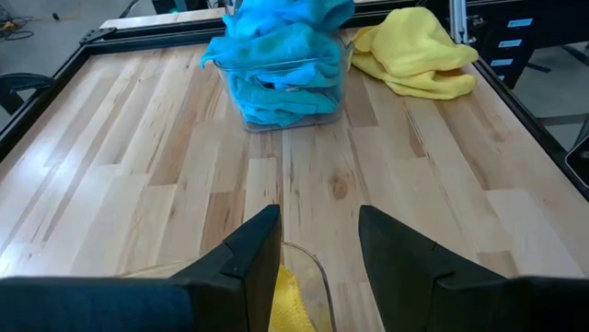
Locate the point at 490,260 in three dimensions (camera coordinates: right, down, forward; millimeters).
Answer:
(181, 85, 276)

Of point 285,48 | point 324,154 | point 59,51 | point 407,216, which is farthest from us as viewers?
point 59,51

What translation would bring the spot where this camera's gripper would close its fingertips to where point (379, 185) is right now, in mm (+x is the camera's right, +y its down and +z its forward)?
(86, 0, 234)

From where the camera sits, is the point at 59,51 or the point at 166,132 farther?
the point at 59,51

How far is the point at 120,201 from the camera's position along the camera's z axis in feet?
1.18

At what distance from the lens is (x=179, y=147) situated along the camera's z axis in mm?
416

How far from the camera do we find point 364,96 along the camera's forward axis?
1.495 ft

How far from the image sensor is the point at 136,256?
1.015 feet

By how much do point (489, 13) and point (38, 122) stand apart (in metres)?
0.86

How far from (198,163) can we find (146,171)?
0.07m

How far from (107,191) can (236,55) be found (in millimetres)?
234

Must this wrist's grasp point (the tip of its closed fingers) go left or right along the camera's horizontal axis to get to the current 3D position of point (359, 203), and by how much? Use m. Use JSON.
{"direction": "right", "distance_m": 0.059}

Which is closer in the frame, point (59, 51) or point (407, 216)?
point (407, 216)

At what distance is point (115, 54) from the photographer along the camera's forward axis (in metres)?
0.62

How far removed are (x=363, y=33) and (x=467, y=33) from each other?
19.7 cm

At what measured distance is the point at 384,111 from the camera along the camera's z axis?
42.8cm

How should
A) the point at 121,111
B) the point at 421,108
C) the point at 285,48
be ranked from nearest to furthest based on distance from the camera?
the point at 285,48
the point at 421,108
the point at 121,111

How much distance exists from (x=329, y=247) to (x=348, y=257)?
0.81 inches

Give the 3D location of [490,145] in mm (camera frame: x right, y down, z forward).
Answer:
(243, -29, 369)

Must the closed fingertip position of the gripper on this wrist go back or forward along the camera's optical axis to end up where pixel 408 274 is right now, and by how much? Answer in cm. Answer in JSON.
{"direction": "back", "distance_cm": 4.1}

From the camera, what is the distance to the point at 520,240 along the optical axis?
0.29 meters

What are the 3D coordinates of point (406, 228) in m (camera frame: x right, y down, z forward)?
(0.031, 0.016, 0.083)

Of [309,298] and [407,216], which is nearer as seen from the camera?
[309,298]

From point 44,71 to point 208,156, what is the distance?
300.5 centimetres

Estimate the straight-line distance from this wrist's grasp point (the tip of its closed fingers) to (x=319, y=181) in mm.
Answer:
247

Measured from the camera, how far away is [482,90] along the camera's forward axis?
1.443 feet

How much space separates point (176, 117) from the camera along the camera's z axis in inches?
18.15
